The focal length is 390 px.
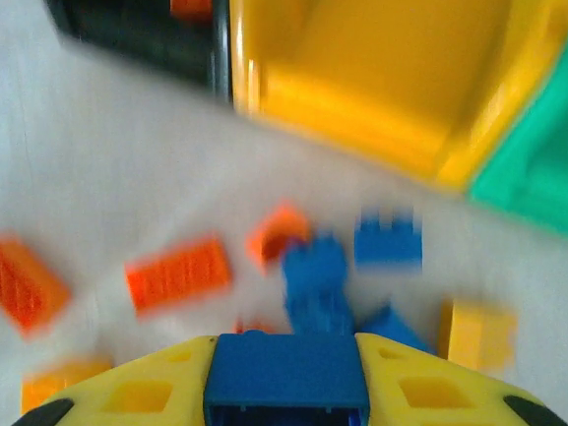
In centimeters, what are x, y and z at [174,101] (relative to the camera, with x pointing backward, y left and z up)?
(-24.5, 7.0, 7.1)

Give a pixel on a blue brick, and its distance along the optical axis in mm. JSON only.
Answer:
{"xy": [285, 377], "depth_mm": 73}

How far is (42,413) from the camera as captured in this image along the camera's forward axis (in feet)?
0.193

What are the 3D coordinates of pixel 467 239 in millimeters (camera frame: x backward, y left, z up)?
(-207, -98, -14)

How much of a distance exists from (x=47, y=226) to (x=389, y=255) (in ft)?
0.755

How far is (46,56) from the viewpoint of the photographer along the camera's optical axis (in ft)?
0.875

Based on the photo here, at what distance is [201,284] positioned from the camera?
228 millimetres

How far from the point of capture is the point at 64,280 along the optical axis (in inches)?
10.34

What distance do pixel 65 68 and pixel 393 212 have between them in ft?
0.785

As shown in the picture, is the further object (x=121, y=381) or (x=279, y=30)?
(x=279, y=30)

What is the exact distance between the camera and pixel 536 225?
0.654ft

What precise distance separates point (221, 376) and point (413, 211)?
0.165 meters

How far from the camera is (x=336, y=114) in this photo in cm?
18.6

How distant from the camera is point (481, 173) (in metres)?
0.165

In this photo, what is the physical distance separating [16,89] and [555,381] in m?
0.382

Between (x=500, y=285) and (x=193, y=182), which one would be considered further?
(x=193, y=182)

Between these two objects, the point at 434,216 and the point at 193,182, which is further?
the point at 193,182

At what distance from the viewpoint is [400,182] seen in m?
0.214
